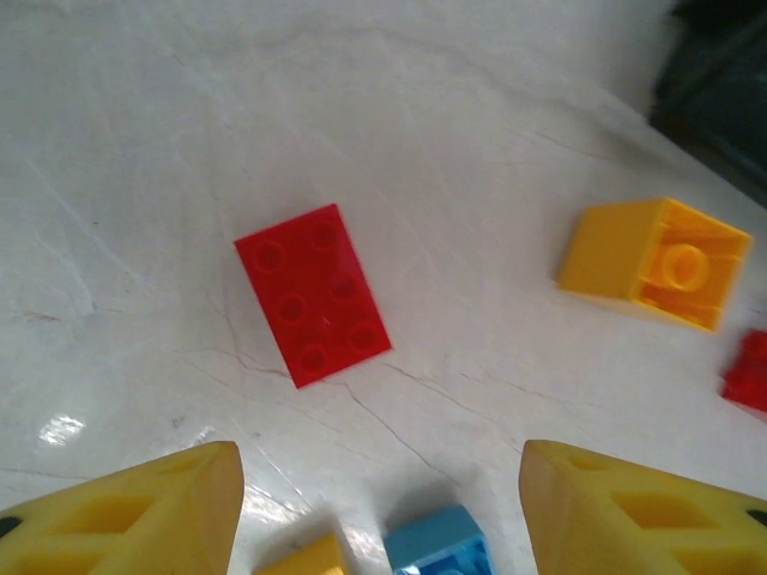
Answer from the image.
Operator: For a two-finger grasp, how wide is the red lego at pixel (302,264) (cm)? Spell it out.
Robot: Three centimetres.
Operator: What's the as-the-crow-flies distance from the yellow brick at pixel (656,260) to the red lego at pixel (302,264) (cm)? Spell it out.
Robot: Ten centimetres.
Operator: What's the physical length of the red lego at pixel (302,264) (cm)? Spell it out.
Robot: Five centimetres.
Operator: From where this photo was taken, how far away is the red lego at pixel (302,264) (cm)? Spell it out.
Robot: Fourteen centimetres.
